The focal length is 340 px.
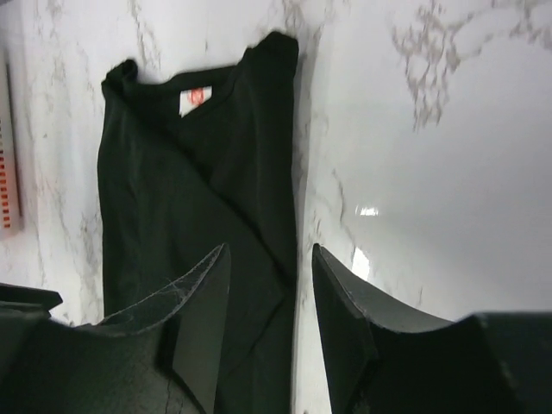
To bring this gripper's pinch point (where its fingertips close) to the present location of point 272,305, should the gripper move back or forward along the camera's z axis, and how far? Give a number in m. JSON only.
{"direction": "forward", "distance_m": 0.056}

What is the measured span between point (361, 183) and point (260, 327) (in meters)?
0.11

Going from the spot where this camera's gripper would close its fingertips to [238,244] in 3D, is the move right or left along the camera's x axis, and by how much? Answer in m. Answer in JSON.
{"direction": "left", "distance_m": 0.021}

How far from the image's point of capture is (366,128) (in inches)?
6.64

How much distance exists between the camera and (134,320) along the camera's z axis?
0.07 meters

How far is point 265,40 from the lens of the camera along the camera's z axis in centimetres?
18.1

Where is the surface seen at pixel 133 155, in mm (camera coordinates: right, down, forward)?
(-116, -43, 275)

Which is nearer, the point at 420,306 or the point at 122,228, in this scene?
the point at 420,306

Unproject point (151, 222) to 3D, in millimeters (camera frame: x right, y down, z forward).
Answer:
(-100, 12, 273)

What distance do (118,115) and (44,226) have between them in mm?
270

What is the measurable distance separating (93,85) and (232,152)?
213 mm

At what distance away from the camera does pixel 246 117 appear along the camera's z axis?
203 millimetres

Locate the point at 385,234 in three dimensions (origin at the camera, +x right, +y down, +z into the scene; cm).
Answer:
(5.5, 1.3, 16.7)

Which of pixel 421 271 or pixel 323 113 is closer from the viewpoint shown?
pixel 421 271

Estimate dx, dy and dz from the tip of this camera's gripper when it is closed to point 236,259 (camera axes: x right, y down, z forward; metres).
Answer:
(-0.023, 0.013, 0.072)

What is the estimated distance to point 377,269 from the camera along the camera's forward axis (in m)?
0.17

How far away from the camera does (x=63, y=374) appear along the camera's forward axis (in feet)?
0.13

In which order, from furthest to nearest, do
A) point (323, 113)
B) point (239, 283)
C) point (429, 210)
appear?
1. point (239, 283)
2. point (323, 113)
3. point (429, 210)

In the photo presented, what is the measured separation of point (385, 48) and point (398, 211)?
78 millimetres

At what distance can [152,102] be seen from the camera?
0.26 m

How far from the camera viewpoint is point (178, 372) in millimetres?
73

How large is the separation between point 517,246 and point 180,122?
0.700ft

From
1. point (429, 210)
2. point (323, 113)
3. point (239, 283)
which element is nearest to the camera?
point (429, 210)

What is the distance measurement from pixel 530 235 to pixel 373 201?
65 mm

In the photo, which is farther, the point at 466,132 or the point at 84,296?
the point at 84,296

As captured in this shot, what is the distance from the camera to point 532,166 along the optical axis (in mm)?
130

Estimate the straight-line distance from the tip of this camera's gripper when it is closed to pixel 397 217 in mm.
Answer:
65
